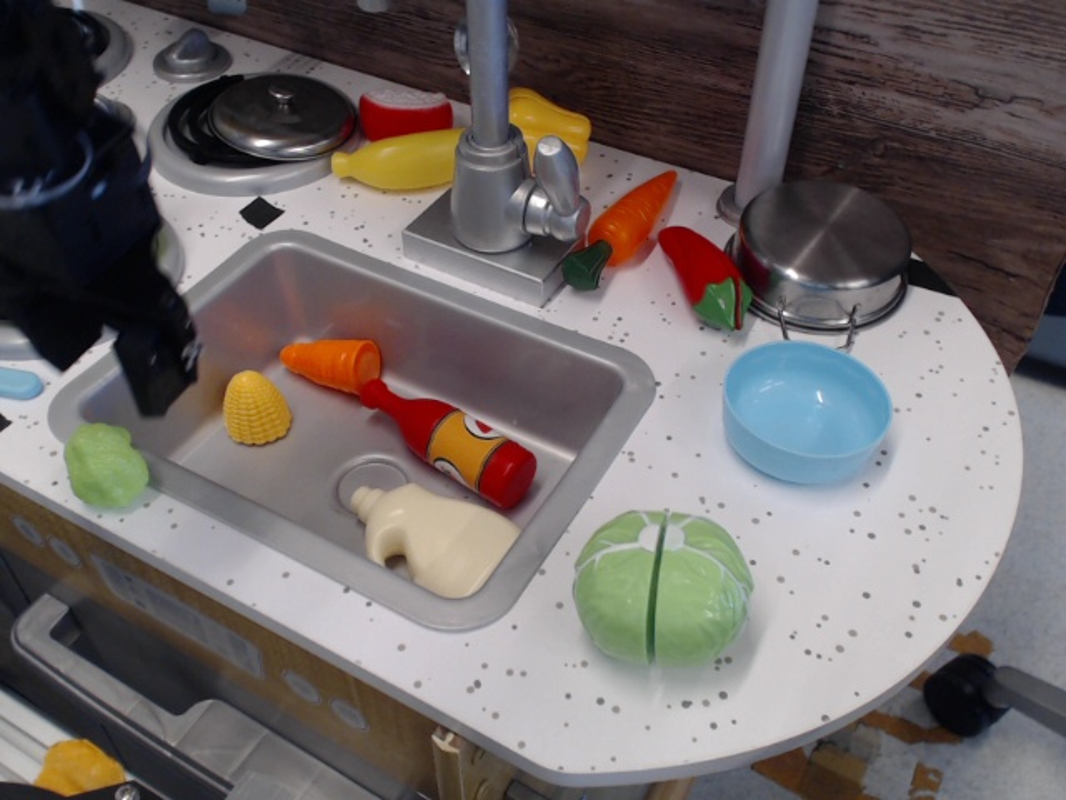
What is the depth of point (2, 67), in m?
0.309
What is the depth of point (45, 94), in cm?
31.5
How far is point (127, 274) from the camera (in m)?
0.366
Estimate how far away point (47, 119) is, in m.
0.315
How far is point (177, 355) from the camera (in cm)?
37.1
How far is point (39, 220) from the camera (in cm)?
33.4
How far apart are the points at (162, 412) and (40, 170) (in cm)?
11.0
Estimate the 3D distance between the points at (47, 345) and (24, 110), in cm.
13.4
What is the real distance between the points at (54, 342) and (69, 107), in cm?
13.4
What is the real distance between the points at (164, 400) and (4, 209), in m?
0.098
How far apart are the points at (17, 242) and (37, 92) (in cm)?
6.7
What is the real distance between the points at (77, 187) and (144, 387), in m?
0.083
